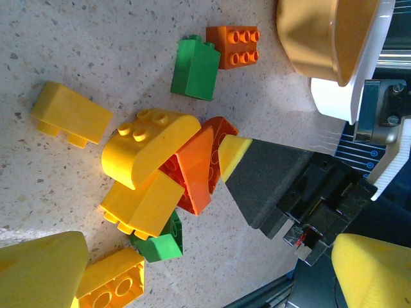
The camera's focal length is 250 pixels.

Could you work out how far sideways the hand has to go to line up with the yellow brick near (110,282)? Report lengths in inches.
2.5 inches to the left
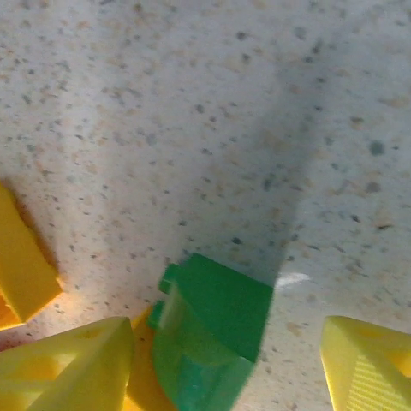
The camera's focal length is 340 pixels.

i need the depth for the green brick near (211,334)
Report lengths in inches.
3.1 inches
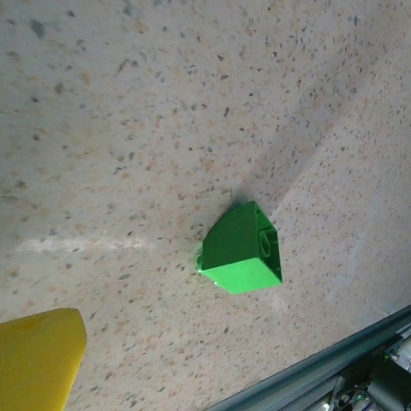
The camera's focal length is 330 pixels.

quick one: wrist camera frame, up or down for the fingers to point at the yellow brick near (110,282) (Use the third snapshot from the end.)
down
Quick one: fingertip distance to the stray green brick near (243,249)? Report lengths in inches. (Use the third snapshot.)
2.2 inches
